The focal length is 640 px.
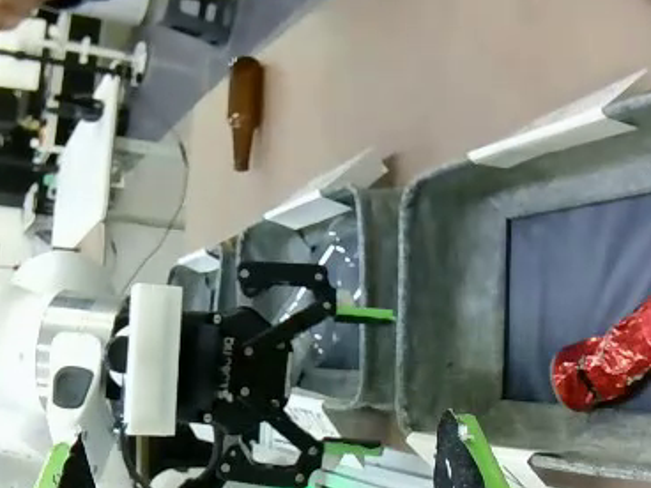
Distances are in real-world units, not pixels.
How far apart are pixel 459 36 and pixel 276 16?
7.803 ft

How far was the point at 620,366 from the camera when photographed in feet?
1.344

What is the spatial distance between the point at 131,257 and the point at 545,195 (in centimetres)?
187.4

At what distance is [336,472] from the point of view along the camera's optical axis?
0.898m

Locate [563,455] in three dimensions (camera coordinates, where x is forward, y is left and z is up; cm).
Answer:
(41.9, -17.2, -14.5)

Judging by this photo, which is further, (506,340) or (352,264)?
(352,264)

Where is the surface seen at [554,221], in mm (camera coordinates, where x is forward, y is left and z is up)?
(511, -190, 20)

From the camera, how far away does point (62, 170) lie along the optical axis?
2576mm

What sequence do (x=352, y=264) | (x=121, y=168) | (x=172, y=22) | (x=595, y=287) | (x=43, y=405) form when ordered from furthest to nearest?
(x=172, y=22)
(x=121, y=168)
(x=352, y=264)
(x=595, y=287)
(x=43, y=405)

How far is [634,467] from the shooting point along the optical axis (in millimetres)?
342

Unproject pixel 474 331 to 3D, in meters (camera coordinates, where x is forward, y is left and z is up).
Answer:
(0.547, -0.131, -0.074)

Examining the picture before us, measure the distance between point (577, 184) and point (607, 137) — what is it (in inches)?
2.80

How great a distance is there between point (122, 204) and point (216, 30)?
58.71 inches

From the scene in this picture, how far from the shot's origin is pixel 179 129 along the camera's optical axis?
3751mm

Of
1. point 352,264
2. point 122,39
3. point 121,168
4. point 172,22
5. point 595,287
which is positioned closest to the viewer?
point 595,287

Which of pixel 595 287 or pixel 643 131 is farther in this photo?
pixel 595 287

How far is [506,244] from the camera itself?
553 mm

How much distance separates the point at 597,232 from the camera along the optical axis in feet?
1.555

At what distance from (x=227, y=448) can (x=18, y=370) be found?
14.9cm

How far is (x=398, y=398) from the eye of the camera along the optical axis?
507mm

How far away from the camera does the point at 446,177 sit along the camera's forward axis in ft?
1.673

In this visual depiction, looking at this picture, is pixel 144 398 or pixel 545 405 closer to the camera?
pixel 144 398

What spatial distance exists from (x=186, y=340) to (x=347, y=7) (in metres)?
0.599
